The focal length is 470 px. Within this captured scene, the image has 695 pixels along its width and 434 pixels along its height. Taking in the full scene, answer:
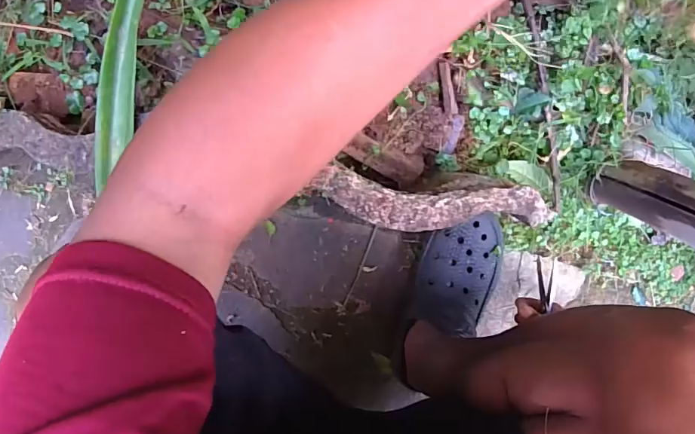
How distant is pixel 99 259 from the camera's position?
0.157 metres

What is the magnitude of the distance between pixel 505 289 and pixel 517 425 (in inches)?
15.17

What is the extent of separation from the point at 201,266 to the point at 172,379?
2.03 inches

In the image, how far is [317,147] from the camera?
214 millimetres

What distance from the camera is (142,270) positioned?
6.30 inches

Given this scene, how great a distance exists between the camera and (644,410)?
0.177 meters

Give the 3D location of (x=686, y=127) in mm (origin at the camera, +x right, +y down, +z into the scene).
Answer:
(401, -125, 445)

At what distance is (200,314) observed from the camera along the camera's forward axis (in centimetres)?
17.2

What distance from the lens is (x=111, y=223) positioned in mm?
165

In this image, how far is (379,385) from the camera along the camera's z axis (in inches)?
26.31

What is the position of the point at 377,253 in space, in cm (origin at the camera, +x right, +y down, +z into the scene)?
(4.0, 4.8, 61.6)

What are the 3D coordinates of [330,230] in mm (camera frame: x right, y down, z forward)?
(-22, 18, 609)

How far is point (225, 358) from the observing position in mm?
354

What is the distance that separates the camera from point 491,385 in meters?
0.309
